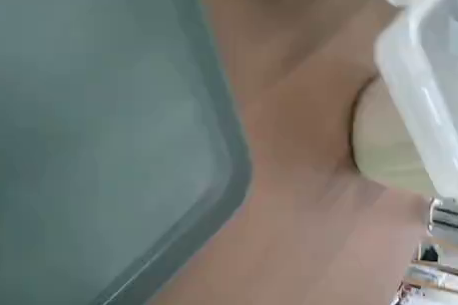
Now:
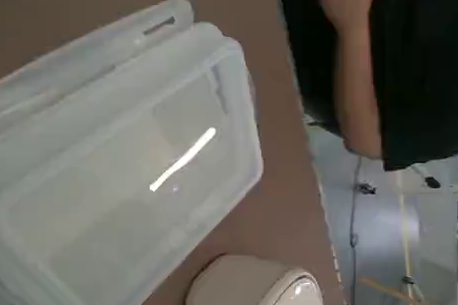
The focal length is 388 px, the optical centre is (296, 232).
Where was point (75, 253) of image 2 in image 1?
out of view
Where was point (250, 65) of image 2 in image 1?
out of view
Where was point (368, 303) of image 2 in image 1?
hidden
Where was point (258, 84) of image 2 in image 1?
out of view
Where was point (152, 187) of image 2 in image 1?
out of view
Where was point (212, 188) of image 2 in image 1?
out of view
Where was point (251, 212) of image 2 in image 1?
hidden
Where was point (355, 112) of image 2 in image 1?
out of view
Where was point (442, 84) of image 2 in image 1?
out of view
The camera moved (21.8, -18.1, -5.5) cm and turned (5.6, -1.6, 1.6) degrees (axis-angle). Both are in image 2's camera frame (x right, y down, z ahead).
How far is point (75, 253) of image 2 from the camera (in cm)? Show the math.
Same point in image 1: out of view, so can't triangulate
Depth: about 26.7 cm
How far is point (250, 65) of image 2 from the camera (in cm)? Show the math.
Same point in image 1: out of view, so can't triangulate
Depth: about 51.6 cm
